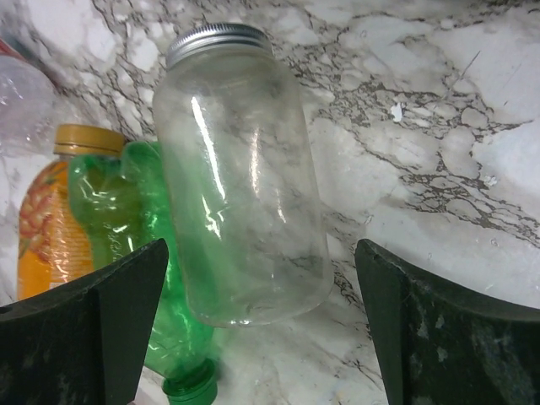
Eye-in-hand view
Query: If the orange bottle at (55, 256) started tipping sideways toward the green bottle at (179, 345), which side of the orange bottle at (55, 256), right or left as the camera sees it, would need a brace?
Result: right
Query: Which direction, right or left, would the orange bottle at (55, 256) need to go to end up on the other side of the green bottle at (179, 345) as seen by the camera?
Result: right
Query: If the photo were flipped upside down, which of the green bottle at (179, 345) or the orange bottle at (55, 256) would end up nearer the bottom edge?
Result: the orange bottle
